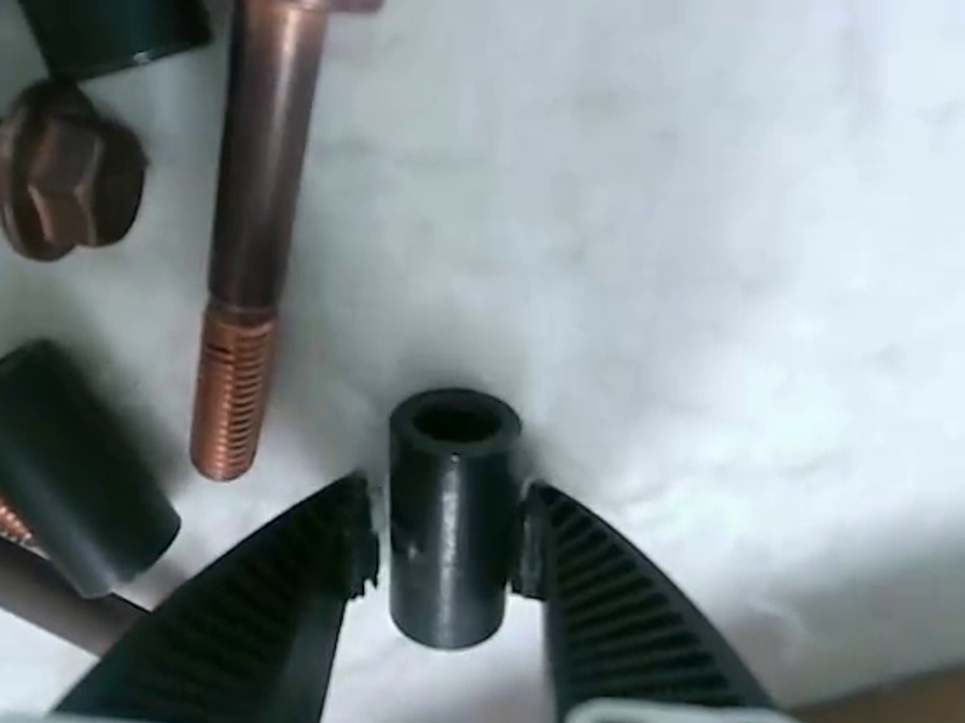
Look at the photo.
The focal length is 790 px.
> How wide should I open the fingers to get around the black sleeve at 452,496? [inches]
0.7
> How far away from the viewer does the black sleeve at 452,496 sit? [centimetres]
10.9
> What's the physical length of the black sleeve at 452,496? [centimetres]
4.0
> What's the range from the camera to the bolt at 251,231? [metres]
0.099
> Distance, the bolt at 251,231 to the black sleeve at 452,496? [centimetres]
4.4
